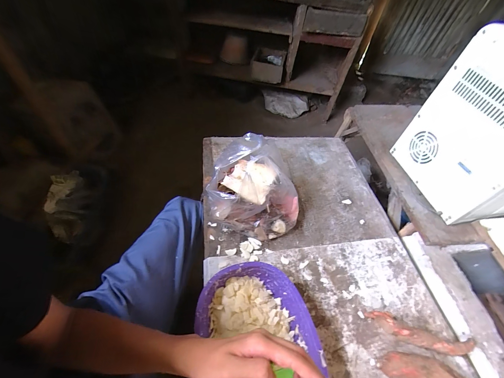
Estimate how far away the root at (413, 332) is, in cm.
51.5
